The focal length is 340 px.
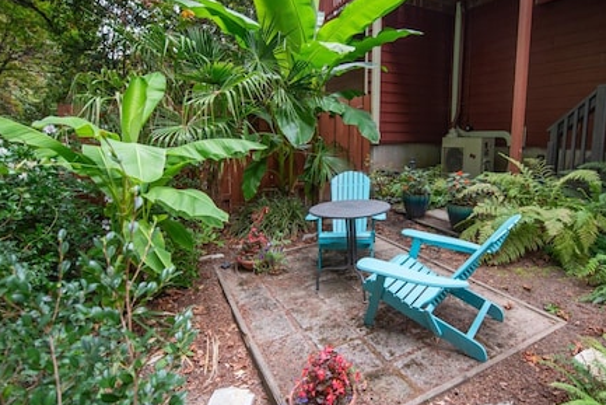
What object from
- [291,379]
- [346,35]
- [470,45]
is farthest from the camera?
[470,45]

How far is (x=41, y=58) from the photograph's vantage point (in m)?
6.64

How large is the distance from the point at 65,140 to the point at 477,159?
5.69 metres

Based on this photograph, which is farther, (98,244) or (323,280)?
(323,280)

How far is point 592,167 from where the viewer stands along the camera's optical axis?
144 inches

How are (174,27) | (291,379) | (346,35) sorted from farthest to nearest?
(174,27) → (346,35) → (291,379)

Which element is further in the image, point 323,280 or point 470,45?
point 470,45

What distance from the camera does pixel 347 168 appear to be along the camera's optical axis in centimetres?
482

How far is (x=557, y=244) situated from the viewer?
2994 millimetres

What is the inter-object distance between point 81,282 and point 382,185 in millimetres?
5048

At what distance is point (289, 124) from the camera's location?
151 inches

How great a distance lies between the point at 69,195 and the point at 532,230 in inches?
167

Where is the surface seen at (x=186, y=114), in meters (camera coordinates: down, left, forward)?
(-0.98, 1.21, 3.88)

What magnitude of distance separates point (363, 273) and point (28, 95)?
9500mm

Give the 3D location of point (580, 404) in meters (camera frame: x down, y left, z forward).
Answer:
(0.95, -1.32, 1.48)

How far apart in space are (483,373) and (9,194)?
332 cm

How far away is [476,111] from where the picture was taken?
22.1 feet

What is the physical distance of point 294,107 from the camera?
4094 millimetres

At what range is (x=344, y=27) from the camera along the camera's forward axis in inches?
155

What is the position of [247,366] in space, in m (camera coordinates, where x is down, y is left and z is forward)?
(1.06, 0.33, 2.37)

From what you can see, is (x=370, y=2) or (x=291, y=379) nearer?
(x=291, y=379)

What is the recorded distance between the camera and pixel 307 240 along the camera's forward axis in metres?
4.40

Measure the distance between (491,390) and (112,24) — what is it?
5.90 m
